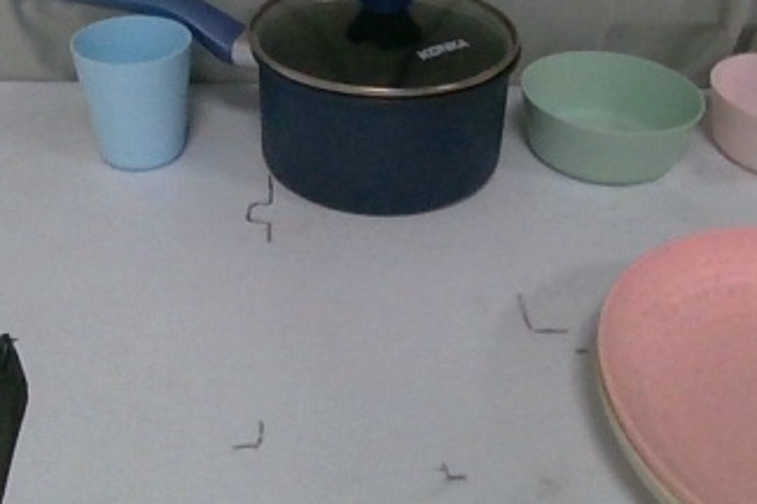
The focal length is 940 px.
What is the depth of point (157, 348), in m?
0.47
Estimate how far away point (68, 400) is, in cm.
44.4
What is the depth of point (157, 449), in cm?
41.9
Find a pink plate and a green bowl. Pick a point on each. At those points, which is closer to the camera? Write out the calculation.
Pink plate: pixel (706, 316), depth ≈ 48.0 cm
Green bowl: pixel (617, 141), depth ≈ 58.2 cm
Depths: 48.0 < 58.2
Closer to the camera: pink plate
